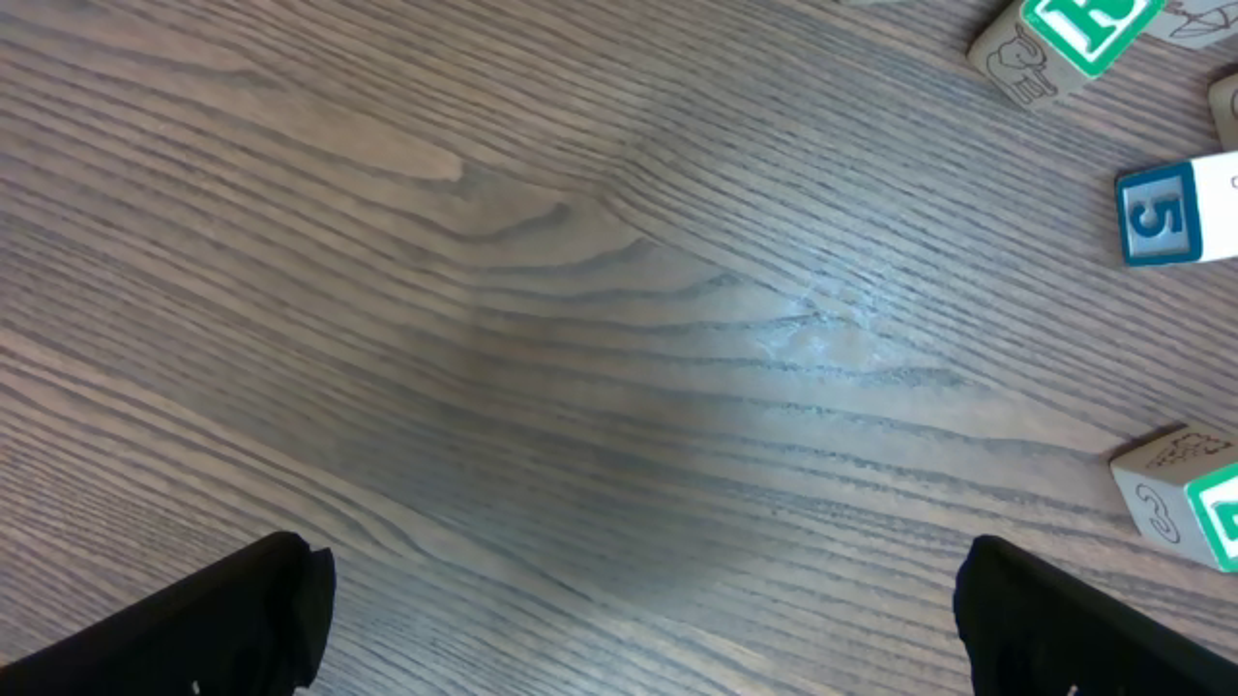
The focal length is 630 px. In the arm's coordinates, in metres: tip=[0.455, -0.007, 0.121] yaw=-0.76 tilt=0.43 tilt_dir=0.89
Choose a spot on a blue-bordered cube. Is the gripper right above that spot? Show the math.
Blue-bordered cube: pixel (1180, 196)
Spot straight below the gripper: (630, 436)
Offset right in the picture ≈ 0.162 m
Offset up in the picture ≈ 0.079 m
Picture right, in the arm's axes = (cos(yaw), sin(yaw)) = (cos(-0.76), sin(-0.76)) = (0.725, -0.689)
Picture up, in the arm's axes = (-sin(yaw), cos(yaw)) = (0.689, 0.725)
Move = offset right × picture right + offset up × picture up = 0.162 × (0.725, -0.689) + 0.079 × (0.689, 0.725) = (0.172, -0.054) m
Goal = tip + move = (0.455, -0.007) + (0.172, -0.054) = (0.627, -0.061) m
Distance to move = √(0.172² + (-0.054)²) = 0.180 m
Lined up (within 0.02 m)? 0.180 ≥ 0.02, so no
